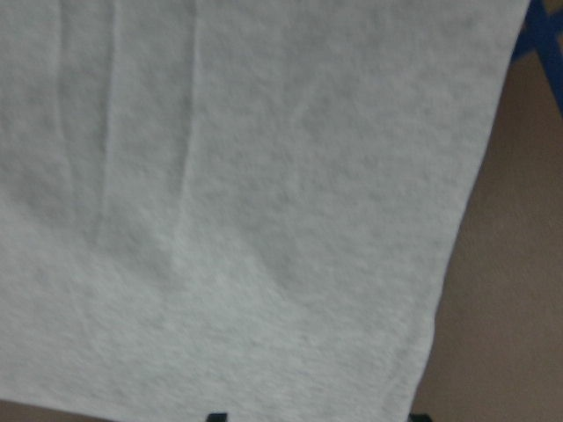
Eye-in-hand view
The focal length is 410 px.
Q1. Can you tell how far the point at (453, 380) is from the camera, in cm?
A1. 23.5cm.

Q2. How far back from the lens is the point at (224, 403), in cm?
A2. 24.8cm.

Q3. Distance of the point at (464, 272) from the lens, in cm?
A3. 22.0cm.

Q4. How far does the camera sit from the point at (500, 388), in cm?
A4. 23.4cm.

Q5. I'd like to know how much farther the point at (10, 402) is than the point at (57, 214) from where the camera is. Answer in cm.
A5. 4.0cm.

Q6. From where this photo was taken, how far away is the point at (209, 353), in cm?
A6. 23.9cm.

